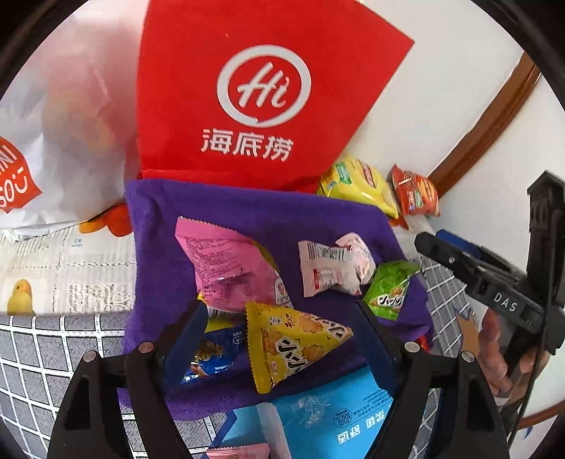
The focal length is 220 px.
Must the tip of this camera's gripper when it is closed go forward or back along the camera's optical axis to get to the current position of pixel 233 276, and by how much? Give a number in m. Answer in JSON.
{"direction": "forward", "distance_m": 0.023}

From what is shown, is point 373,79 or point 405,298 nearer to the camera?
point 373,79

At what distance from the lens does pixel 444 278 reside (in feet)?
1.157

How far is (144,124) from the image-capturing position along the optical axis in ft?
0.486

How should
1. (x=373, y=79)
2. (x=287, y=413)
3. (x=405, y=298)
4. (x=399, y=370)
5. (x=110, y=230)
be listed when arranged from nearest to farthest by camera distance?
(x=399, y=370) < (x=287, y=413) < (x=373, y=79) < (x=110, y=230) < (x=405, y=298)

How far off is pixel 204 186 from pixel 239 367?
18.3 cm

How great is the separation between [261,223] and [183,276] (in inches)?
4.43

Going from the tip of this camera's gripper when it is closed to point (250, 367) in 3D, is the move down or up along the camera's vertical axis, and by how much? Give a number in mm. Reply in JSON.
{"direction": "down", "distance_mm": 63}

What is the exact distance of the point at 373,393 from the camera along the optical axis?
133 millimetres

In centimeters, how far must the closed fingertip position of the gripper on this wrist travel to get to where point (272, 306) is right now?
2.5

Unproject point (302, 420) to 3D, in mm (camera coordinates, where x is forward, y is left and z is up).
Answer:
(111, -16, -119)

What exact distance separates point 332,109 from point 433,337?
34.3 centimetres

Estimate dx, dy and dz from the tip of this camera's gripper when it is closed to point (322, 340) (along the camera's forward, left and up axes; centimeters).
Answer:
(1.1, -3.1, -3.3)

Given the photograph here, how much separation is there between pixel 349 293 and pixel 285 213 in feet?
0.404

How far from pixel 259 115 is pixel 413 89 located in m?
0.317

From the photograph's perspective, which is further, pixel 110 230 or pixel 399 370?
pixel 110 230

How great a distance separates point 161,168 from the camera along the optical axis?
0.199 metres

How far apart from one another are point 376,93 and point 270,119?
0.115m

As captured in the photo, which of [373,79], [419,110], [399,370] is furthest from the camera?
[419,110]

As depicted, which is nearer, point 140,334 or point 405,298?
point 140,334

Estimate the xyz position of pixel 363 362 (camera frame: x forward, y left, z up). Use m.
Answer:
(0.171, -0.080, -0.109)

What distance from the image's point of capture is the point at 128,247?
192mm

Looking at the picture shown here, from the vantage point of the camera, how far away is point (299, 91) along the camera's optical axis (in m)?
0.161

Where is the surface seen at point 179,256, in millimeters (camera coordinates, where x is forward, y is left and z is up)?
(188, 92, -11)

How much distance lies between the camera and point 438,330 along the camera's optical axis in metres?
0.267

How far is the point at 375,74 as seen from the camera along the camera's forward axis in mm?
144

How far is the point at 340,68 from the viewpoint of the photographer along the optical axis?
142 mm
